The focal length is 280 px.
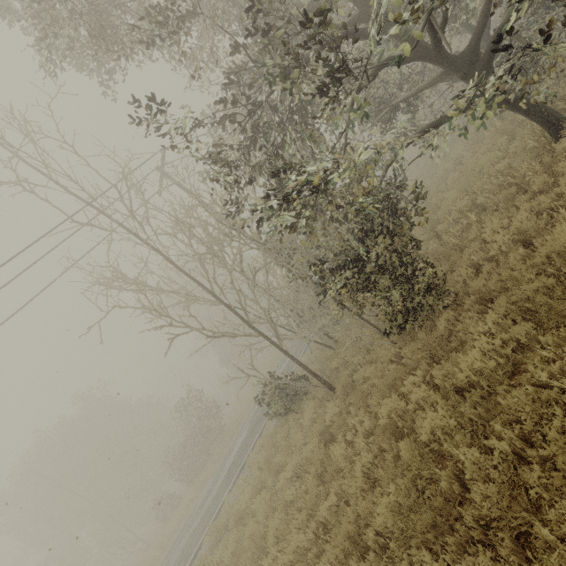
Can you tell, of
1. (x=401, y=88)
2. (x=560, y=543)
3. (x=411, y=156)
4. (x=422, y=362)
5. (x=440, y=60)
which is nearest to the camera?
(x=560, y=543)

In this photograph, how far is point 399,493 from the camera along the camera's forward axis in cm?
462

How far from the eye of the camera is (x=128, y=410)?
109 ft

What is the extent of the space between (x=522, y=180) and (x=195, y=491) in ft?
87.2

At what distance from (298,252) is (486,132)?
395 inches

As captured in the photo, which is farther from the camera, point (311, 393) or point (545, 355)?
point (311, 393)

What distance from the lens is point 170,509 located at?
23.7 metres

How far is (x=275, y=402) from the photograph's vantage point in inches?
443

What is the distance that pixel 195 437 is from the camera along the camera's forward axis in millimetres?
24375

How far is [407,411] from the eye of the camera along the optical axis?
5918mm

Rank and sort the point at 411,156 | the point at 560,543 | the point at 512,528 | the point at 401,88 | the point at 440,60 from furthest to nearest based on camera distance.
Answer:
the point at 411,156 > the point at 401,88 > the point at 440,60 > the point at 512,528 > the point at 560,543

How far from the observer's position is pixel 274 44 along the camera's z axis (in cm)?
562

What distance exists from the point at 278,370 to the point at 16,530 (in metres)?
33.6

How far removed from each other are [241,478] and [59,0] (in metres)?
16.0

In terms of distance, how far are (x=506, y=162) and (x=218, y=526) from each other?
16164 millimetres

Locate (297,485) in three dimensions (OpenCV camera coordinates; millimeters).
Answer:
(398, 5512, 7719)

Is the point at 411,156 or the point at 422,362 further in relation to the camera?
the point at 411,156

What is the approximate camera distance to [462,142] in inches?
583

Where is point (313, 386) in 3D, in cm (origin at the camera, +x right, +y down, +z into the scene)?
(106, 359, 987)

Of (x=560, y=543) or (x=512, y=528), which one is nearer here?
(x=560, y=543)

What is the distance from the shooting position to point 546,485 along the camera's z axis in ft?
10.2
